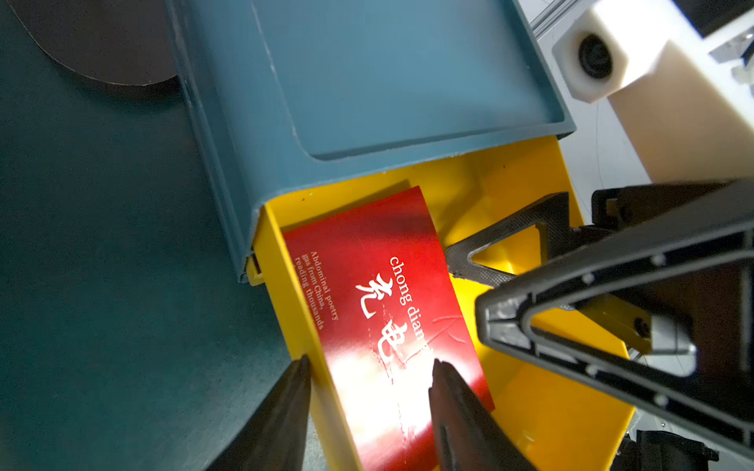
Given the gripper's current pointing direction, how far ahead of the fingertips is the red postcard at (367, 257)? Approximately 4.9 cm.
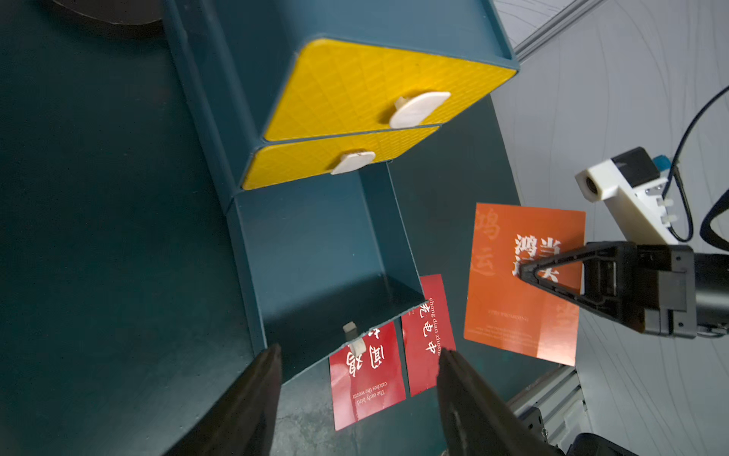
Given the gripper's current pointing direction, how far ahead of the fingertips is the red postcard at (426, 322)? Approximately 20.4 cm.
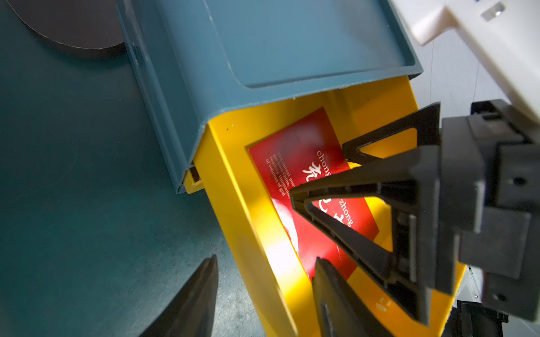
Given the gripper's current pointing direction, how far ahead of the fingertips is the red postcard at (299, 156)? Approximately 9.7 cm.
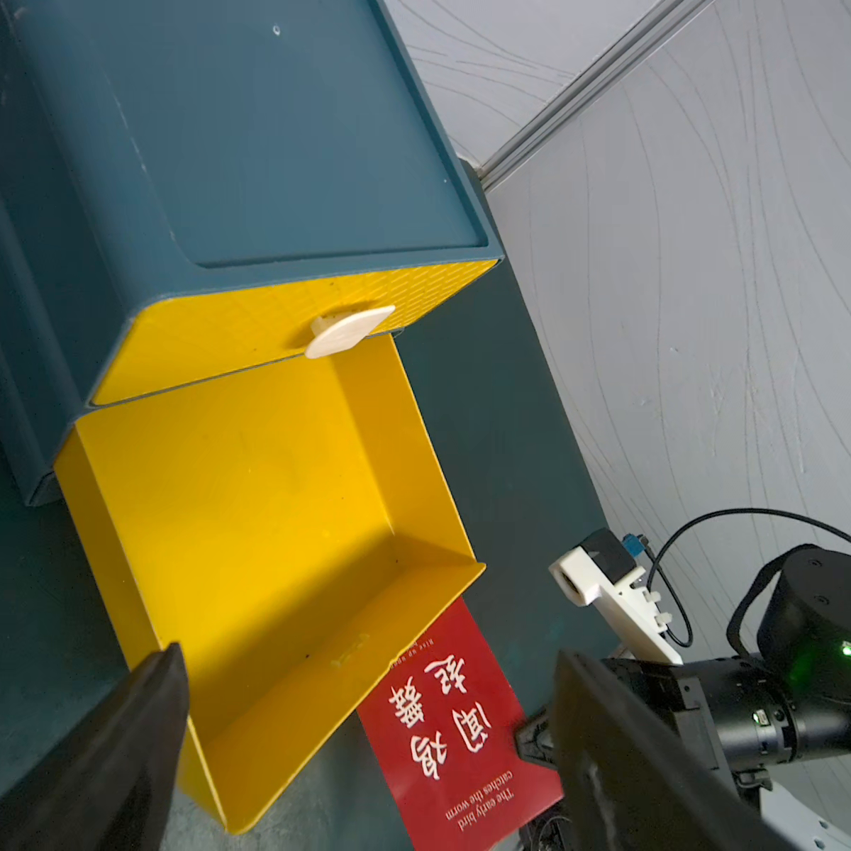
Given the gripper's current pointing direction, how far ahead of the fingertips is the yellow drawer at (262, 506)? Approximately 16.0 cm.
